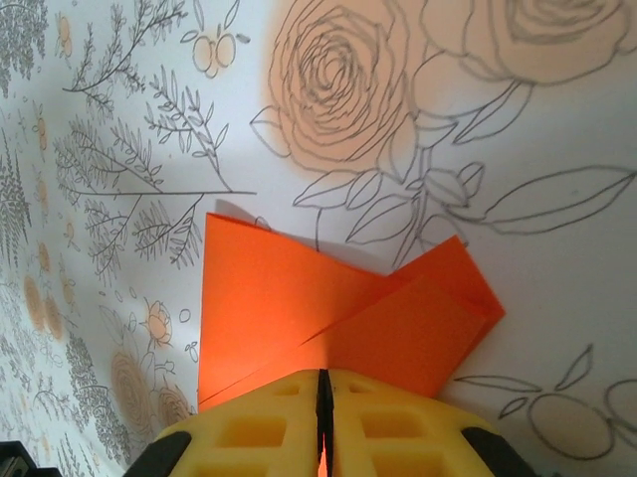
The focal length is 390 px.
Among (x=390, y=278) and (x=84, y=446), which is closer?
(x=390, y=278)

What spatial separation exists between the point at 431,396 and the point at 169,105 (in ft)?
0.367

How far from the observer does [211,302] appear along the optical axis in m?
0.120

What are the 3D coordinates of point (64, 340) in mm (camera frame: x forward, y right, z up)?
(238, -159, -63)

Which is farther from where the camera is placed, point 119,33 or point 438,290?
point 119,33

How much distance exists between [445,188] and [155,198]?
10.6cm

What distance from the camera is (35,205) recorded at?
0.767 ft

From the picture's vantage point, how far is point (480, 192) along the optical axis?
0.066 m

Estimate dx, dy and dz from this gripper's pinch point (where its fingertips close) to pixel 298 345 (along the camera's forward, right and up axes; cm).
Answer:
(0.4, -0.7, 0.9)

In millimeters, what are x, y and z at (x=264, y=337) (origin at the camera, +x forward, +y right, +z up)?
(105, -15, -27)

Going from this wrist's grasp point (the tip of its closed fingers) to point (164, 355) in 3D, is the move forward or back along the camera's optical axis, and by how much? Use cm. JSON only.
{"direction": "forward", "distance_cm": 5.8}

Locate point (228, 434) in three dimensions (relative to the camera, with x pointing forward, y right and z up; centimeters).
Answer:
(6.3, -1.5, -3.2)

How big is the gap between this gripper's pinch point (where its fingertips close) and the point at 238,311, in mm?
34

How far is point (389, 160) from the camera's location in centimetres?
7.6

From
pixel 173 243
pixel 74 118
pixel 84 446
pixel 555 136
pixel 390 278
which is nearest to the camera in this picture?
pixel 555 136

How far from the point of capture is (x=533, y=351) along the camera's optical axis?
64 mm

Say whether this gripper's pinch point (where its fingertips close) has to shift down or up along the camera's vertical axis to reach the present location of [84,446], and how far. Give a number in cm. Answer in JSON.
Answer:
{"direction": "down", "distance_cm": 9.7}

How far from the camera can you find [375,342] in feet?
0.271

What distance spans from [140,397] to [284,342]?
0.112 m

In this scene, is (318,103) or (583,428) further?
(318,103)

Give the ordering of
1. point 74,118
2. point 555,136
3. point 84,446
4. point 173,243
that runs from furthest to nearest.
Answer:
point 84,446
point 74,118
point 173,243
point 555,136

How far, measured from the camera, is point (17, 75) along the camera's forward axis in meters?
0.218

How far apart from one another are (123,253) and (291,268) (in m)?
0.100

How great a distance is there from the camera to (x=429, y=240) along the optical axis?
0.240 ft

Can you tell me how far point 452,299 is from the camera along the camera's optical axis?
0.071 metres

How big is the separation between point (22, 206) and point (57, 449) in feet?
0.610
